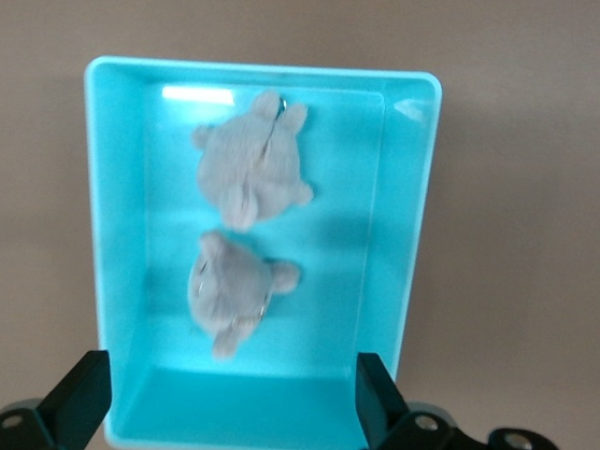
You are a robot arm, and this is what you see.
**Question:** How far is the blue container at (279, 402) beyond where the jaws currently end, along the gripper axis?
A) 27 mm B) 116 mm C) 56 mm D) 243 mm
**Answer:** D

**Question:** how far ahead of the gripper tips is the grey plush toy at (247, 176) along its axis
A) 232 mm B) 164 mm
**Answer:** B

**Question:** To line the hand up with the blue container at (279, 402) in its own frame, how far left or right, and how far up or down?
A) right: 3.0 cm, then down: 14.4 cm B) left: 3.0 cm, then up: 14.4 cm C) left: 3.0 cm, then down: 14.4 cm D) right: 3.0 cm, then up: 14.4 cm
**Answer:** A

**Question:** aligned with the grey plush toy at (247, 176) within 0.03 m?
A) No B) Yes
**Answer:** A

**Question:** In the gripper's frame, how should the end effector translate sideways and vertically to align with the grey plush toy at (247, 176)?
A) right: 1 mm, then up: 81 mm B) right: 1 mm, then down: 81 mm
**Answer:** A

